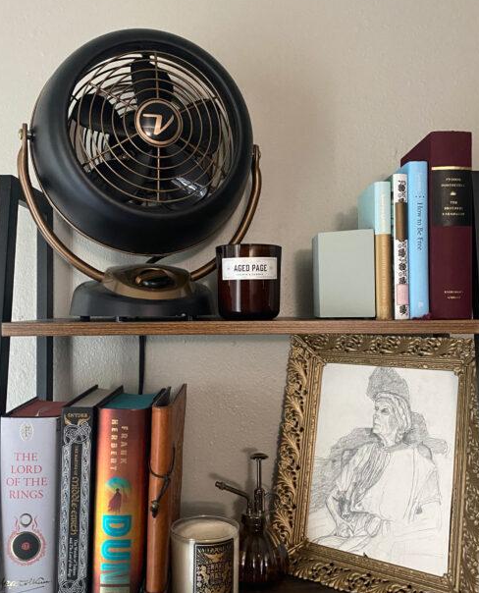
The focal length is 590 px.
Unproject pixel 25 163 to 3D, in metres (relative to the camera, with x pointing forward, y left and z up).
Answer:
(0.82, 0.29, 0.18)

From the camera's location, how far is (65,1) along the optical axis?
101 cm

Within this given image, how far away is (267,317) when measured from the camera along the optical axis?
0.81 meters

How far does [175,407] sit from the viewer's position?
82 centimetres

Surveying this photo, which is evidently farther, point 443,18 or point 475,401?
point 443,18

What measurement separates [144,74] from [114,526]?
0.63m

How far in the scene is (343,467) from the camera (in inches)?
35.3

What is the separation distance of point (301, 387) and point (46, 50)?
27.6 inches

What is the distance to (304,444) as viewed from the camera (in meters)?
0.94

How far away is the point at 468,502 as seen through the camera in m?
0.80

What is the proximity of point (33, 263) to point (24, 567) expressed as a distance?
0.48m

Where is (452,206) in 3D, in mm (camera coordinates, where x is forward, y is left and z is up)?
(783, -281, 118)

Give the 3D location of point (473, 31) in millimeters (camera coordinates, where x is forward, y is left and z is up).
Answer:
(1017, -396, 447)

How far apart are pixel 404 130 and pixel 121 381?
2.11 ft

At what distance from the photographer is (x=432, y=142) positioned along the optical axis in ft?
2.58

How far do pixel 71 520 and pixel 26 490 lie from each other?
0.07 metres

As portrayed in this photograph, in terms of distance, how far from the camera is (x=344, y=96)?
3.34 ft

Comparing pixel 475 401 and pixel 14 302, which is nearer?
pixel 475 401

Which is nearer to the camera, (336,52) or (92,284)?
(92,284)

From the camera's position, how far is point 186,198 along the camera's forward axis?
0.85 metres

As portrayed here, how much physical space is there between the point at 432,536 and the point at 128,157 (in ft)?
2.22
